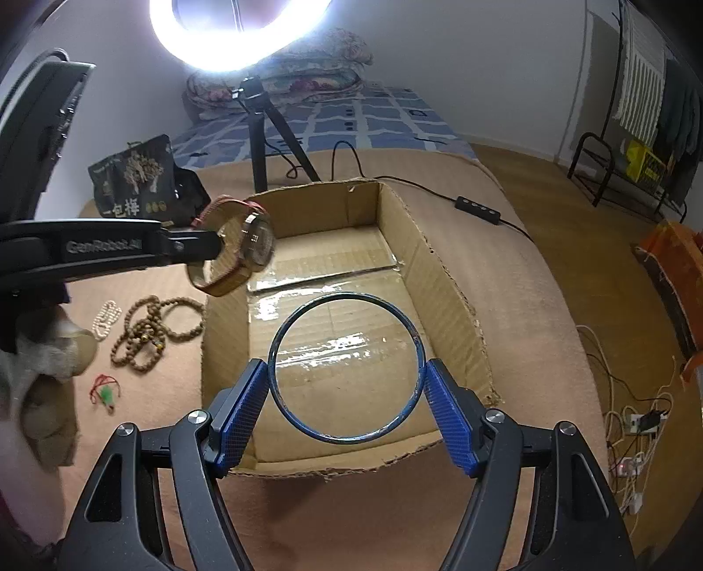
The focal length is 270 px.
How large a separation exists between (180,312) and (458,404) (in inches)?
10.95

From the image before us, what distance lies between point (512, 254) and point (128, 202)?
580mm

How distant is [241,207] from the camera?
146 mm

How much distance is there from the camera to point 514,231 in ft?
1.06

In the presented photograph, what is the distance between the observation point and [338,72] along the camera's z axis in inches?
30.15

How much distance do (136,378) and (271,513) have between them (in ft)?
0.60

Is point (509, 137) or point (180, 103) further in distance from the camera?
point (509, 137)

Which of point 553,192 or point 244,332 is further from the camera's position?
point 553,192

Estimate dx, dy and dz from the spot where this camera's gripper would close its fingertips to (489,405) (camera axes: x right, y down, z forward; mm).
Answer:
(81, 28, 0)

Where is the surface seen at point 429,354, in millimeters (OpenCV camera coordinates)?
(68, 51, 208)

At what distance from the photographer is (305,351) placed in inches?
8.61

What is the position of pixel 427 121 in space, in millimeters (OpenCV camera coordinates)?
(253, -527, 688)

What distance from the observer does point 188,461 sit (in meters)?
0.05

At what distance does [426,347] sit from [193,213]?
1.192ft

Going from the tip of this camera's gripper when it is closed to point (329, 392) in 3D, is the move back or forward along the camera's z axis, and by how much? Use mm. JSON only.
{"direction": "forward", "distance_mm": 64}

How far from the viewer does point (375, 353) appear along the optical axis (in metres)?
0.21

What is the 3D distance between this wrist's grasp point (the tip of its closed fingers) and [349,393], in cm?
7.5

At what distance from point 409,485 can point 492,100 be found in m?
1.80

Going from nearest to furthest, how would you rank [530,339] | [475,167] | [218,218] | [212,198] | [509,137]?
1. [218,218]
2. [530,339]
3. [212,198]
4. [475,167]
5. [509,137]

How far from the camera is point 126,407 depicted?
0.597ft

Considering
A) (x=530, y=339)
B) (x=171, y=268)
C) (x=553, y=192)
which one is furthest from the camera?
(x=553, y=192)

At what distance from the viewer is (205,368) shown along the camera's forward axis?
5.96 inches

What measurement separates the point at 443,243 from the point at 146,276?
38.7 centimetres

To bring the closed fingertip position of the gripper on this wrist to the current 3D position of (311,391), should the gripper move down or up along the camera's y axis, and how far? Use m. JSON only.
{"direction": "down", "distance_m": 0.039}

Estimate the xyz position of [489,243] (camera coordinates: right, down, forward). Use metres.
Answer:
(0.182, -0.062, 0.306)

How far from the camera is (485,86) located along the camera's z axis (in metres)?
1.06

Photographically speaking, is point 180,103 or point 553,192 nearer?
point 180,103
